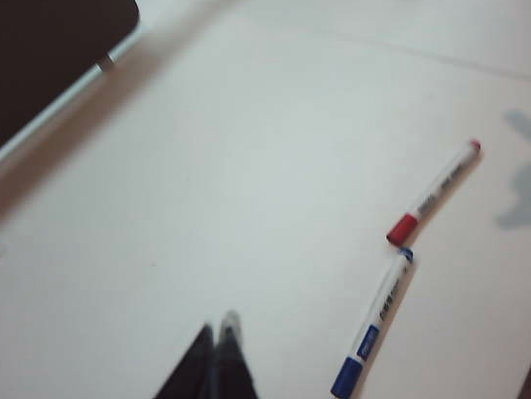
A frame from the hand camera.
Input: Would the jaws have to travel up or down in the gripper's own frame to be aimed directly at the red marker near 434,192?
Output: down
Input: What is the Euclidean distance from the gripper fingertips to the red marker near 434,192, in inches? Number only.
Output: 15.6
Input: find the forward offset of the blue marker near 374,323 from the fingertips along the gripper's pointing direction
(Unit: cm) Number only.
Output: 20.6
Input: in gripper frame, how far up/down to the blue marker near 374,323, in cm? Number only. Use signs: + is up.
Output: -22.5
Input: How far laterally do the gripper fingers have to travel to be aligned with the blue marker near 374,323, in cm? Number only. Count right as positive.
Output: 10.7
